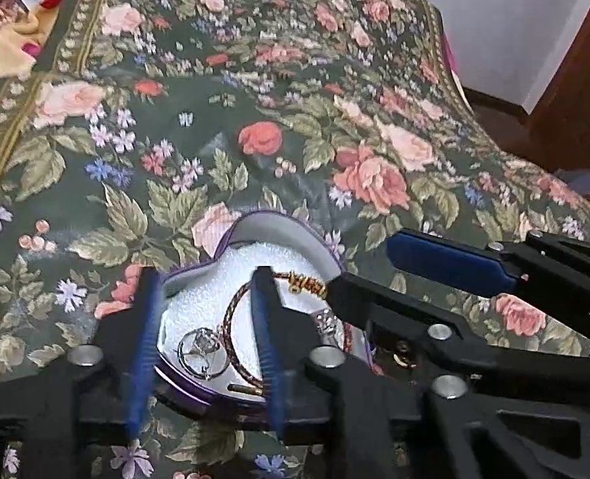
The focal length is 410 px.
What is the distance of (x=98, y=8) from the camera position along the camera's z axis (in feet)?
1.237

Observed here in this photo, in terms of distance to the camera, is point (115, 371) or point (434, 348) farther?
point (434, 348)

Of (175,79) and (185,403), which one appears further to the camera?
(175,79)

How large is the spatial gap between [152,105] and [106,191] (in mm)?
75

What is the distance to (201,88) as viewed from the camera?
10.31 inches

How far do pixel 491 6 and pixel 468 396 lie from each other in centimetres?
200.5

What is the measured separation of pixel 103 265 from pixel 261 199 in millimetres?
96

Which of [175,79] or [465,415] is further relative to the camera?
[175,79]

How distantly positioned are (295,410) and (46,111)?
23.5cm

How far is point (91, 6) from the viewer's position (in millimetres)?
377

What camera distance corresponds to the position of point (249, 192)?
231 mm

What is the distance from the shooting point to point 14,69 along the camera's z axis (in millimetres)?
325

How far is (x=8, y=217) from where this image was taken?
165 millimetres

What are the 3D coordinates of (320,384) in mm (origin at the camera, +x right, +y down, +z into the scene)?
(6, 30, 80)

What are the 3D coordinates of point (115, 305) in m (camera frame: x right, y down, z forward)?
(-0.078, 0.031, 0.166)

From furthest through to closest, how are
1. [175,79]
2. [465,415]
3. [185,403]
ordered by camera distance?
[175,79]
[185,403]
[465,415]

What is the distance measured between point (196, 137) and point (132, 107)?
4.7 centimetres

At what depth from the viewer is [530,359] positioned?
93 millimetres

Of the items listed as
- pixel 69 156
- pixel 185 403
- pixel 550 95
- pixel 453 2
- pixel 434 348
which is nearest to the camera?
pixel 434 348

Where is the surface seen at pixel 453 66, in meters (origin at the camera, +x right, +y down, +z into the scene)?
(0.363, -0.356, 0.785)

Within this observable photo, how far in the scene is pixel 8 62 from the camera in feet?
1.083

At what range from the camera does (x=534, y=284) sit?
5.52 inches
